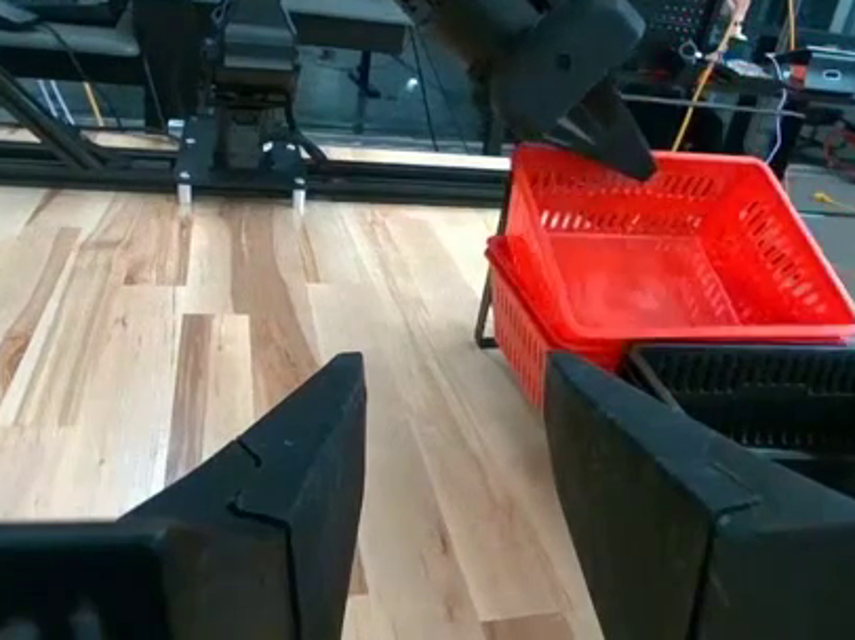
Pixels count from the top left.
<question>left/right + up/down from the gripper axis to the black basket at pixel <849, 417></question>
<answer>19.7 cm right / 12.1 cm down</answer>
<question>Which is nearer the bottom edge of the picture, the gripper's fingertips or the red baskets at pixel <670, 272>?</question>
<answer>the gripper's fingertips</answer>
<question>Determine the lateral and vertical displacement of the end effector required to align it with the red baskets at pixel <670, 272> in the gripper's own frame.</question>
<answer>16.3 cm right / 10.3 cm down</answer>
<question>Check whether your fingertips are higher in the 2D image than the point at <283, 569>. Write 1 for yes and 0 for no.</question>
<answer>1</answer>
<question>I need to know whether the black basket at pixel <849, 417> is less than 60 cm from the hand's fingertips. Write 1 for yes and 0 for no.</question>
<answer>1</answer>
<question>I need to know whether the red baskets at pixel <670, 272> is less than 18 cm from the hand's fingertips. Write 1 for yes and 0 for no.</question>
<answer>0</answer>
